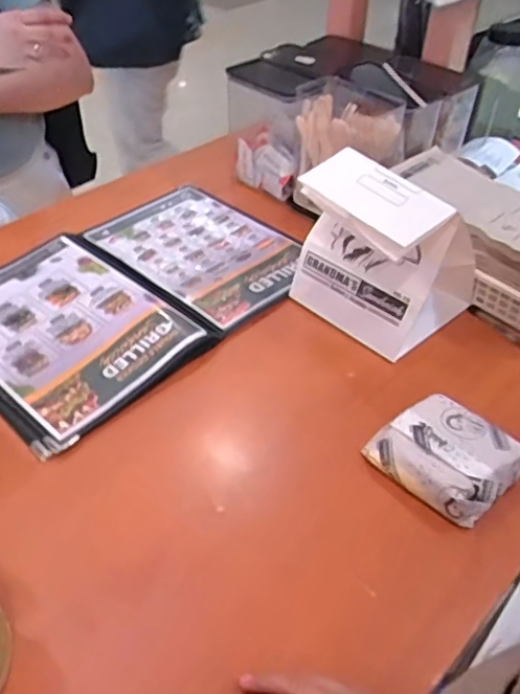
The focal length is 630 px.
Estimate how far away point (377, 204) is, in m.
0.677
